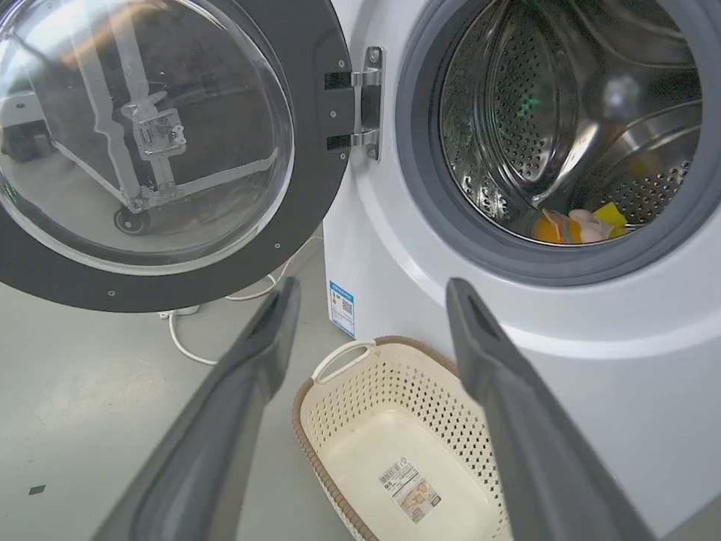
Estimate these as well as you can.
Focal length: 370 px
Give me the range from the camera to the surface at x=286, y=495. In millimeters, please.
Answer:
Close to 535 mm.
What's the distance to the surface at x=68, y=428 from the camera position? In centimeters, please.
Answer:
It's roughly 61.9 cm from the lens.
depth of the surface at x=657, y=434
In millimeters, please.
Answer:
368 mm or so.
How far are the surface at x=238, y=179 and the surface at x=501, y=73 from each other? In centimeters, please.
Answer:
About 59.2 cm, straight-line.
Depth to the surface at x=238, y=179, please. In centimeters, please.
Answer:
The camera is 37.6 cm from the surface at x=238, y=179.
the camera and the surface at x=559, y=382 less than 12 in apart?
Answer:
Nope.
